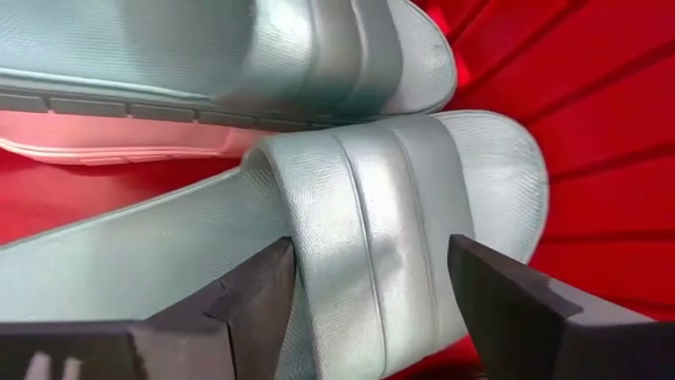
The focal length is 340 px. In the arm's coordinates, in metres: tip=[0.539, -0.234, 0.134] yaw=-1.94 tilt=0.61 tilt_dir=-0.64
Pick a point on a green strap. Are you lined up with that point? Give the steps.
Green strap: at (390, 211)
Where the gripper would land if lowered vertically: (371, 250)
Gap right in the image ~ 0.007 m
Gap up in the image ~ 0.013 m
Image right, in the arm's axes = (cos(yaw), sin(yaw)) = (cos(-1.94), sin(-1.94)) = (-0.361, -0.933)
Image up, in the arm's axes = (-sin(yaw), cos(yaw)) = (0.933, -0.361)
Move = gap right * image right + gap up * image up = 0.007 * (-0.361, -0.933) + 0.013 * (0.933, -0.361) = (0.010, -0.011) m
New position = tip + move = (0.539, -0.234) + (0.010, -0.011) = (0.549, -0.245) m
Length of the move = sqrt(0.010**2 + (-0.011)**2) = 0.015 m
Lined up (within 0.02 m)? 0.015 < 0.02, so yes
